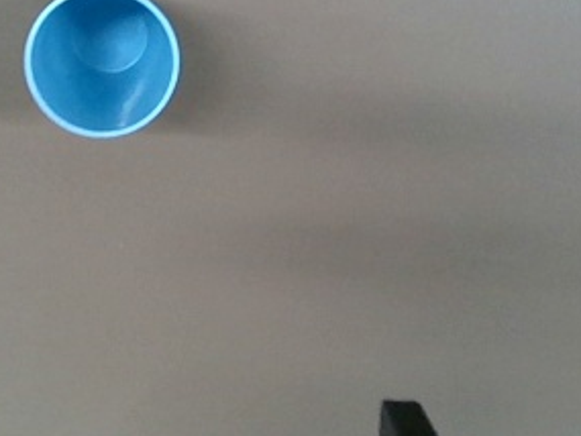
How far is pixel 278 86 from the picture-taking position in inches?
20.09

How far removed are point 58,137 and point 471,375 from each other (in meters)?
0.347

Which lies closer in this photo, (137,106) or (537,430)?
(137,106)

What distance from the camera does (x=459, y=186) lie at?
0.558 meters

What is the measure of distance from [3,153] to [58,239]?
0.225 ft

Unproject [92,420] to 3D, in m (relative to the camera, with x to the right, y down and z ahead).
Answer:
(-0.143, 0.145, 0.573)

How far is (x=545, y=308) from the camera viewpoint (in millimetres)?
603

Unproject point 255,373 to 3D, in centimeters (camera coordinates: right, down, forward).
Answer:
(-2.6, 11.1, 58.2)

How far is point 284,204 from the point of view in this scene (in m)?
0.540

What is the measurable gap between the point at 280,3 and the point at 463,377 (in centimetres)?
30.9

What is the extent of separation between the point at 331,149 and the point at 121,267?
0.163m

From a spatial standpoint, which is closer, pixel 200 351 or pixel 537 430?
pixel 200 351

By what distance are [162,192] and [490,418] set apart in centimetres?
30.5

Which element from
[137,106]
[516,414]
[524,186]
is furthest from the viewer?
[516,414]

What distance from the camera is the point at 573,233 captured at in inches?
23.05

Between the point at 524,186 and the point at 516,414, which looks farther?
the point at 516,414

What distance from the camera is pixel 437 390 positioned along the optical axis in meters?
0.612

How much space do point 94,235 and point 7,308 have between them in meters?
0.081

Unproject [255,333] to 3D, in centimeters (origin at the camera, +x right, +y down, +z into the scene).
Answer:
(-2.6, 8.0, 57.1)

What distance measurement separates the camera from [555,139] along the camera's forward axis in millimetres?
558

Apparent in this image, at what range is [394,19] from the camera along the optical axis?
1.668 ft

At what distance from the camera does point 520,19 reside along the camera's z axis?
0.523 metres

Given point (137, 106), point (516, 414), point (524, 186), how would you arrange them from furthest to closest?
point (516, 414)
point (524, 186)
point (137, 106)
